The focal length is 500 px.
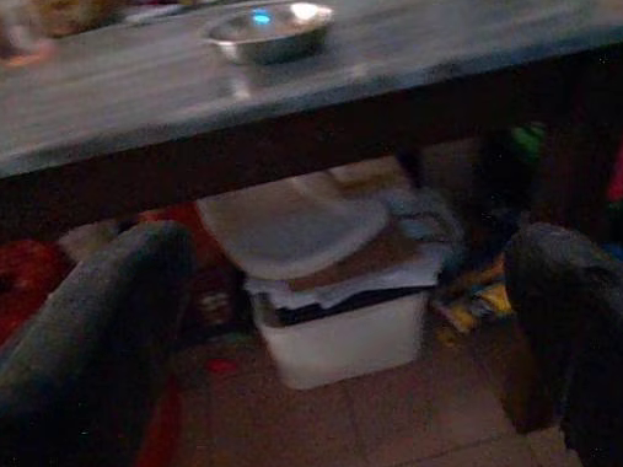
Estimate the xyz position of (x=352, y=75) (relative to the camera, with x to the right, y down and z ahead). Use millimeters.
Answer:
(34, -131, 413)

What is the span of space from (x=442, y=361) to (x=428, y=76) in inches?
28.08

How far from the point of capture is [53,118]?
43.8 centimetres

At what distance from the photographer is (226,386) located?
1021 mm

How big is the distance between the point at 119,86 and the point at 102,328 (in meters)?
0.469

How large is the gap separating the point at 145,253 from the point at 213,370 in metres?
1.025

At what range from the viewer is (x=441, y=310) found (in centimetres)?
100.2

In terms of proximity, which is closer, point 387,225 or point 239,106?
point 239,106

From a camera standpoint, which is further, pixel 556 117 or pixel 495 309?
pixel 495 309

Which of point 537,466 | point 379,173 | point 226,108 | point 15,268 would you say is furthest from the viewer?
point 379,173

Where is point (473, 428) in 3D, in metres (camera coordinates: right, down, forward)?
(0.283, 0.339, 0.882)

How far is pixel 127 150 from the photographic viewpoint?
0.412 m

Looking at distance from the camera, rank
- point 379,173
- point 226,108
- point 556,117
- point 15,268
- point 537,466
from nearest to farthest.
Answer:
point 226,108 → point 556,117 → point 15,268 → point 537,466 → point 379,173

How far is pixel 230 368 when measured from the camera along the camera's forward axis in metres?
1.053

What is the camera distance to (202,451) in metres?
0.922

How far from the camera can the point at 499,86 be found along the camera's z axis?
0.444 meters

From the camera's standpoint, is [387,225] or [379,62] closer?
[379,62]

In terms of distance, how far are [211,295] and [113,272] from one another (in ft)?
3.301

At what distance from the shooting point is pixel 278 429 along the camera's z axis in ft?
3.067

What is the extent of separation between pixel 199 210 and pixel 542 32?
725 mm

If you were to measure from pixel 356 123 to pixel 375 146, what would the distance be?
0.036 metres

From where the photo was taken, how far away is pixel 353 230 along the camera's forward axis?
2.980 ft

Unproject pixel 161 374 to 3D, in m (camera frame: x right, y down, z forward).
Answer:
(-0.026, 0.024, 0.088)
